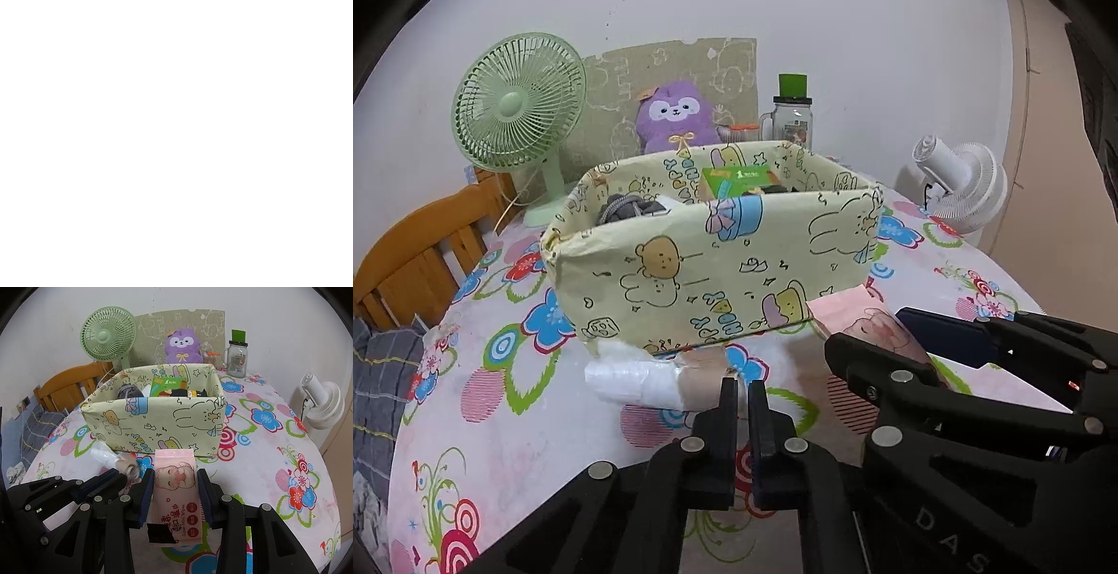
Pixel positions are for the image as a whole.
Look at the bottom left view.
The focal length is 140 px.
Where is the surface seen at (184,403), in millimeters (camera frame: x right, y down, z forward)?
(9, -35, 136)

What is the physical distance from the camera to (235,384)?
38.9cm

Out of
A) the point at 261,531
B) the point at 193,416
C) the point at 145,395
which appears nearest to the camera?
the point at 261,531

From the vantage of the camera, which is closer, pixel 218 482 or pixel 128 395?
pixel 218 482

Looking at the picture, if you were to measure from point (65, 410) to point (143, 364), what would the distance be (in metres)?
0.721

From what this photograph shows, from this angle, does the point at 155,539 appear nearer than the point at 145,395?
Yes

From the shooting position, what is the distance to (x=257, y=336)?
1.305 feet

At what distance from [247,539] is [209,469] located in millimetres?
112

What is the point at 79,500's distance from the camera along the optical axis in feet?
0.298

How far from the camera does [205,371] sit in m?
0.241

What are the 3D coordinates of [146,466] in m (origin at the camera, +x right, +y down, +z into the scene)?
(-0.043, 0.042, 0.198)

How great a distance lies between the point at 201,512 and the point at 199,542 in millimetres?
27

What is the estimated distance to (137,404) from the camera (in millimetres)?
143

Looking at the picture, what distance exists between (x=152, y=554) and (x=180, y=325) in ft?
2.287

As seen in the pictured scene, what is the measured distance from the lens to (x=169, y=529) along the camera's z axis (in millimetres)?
91

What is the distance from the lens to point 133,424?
0.538 feet

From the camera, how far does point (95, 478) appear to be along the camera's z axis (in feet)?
0.384

